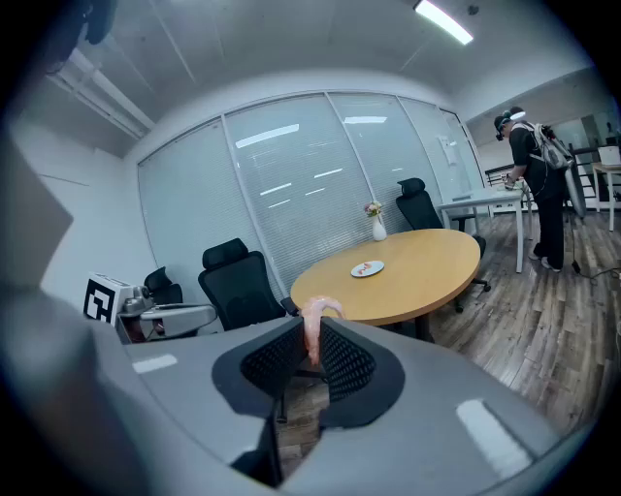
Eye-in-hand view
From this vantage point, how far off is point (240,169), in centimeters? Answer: 113.1 cm.
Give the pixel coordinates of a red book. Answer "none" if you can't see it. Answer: none
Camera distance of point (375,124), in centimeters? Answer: 128.3 cm.
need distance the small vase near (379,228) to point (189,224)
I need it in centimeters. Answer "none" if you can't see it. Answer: 162.1 cm.
